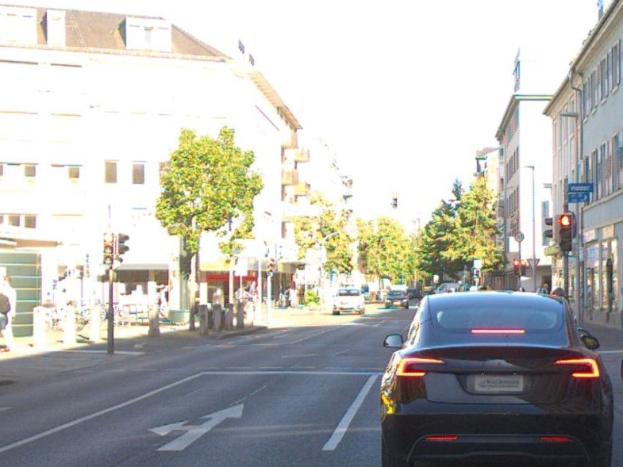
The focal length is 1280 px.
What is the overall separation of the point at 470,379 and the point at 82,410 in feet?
29.9

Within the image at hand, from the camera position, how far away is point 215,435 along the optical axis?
43.4 feet

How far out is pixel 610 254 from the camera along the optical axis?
4913 centimetres

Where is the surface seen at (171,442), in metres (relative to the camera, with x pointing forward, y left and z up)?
(12.89, 1.37, -1.97)

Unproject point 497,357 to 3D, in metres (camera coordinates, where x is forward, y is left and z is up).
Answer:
(9.33, -1.36, -0.87)

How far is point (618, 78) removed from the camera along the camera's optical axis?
4677 centimetres

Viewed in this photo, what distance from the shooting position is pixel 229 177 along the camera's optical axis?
162ft

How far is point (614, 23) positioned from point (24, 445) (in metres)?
37.5

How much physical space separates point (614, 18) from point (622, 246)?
313 inches

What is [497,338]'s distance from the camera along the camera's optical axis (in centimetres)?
945

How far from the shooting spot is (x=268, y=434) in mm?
13380

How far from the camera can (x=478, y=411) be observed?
933cm

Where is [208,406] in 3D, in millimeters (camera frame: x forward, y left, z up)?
(16782, 1317, -2130)

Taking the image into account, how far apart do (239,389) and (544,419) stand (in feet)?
35.2

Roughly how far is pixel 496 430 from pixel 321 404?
7.52 m

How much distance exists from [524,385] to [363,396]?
8.51m

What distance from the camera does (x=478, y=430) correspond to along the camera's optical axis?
934cm

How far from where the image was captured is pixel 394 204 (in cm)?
6874
